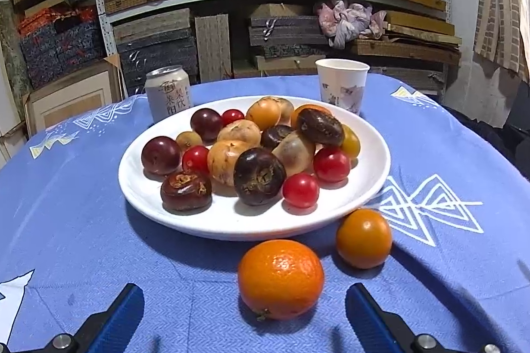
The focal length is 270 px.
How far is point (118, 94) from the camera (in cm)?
109.8
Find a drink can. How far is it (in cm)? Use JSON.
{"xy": [167, 85], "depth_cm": 31.7}
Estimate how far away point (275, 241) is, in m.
0.137
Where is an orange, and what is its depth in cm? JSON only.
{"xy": [280, 274], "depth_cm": 12.4}
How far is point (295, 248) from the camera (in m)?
0.133
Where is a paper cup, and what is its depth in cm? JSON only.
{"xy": [342, 78], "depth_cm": 28.3}
